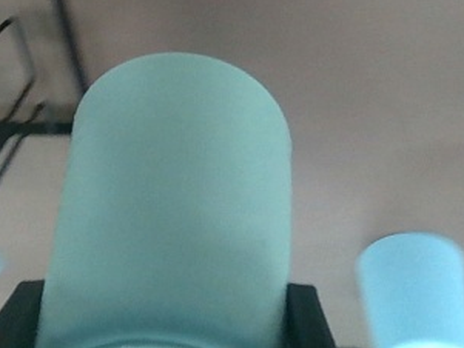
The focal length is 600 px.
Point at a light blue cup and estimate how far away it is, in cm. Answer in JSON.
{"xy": [161, 347], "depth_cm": 11.8}
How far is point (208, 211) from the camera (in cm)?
13.9
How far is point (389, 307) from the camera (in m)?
0.392
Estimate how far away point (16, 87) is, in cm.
39.2
